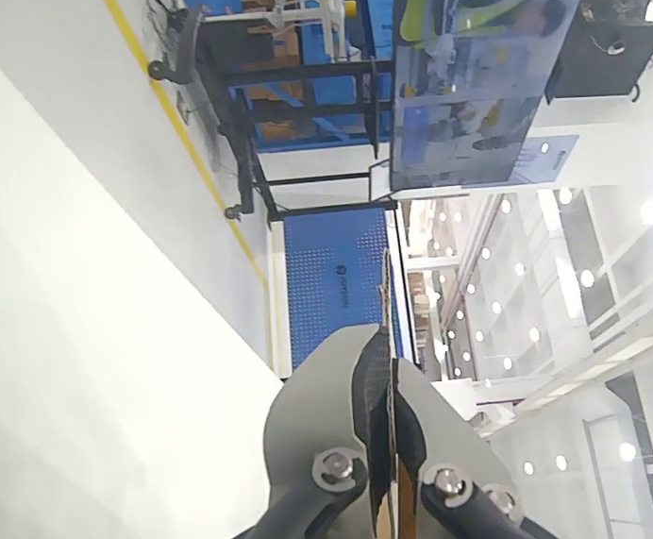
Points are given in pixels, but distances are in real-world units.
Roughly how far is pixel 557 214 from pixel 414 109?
3802mm

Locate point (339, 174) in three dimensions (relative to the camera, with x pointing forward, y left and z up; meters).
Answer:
(3.594, -0.103, 0.697)

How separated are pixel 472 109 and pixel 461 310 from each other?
487.2 centimetres

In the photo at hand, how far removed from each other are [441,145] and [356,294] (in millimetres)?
1465

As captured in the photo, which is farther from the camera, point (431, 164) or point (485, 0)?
point (431, 164)

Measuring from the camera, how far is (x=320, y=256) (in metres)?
4.081

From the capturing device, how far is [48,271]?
9.59 inches

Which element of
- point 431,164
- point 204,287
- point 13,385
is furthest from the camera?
point 431,164

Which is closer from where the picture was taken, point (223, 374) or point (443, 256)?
point (223, 374)

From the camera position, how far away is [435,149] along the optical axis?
2.838m

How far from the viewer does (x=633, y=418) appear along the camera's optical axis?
5.036 m

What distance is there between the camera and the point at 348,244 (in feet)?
13.453

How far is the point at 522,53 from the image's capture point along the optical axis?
221.8cm

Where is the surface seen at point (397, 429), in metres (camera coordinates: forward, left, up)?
(0.103, -0.017, -0.038)

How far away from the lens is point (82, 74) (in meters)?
1.575

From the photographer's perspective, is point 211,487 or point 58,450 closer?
point 58,450

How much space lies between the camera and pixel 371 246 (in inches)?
160.02

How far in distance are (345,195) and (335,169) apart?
1.343 ft

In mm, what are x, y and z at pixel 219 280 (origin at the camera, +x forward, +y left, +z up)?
(2636, 586, -69)

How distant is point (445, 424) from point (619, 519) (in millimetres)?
6810

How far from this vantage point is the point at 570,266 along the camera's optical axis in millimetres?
5487

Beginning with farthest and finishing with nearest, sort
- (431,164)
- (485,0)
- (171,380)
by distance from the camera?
(431,164)
(485,0)
(171,380)

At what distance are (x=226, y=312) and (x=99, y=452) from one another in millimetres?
2464
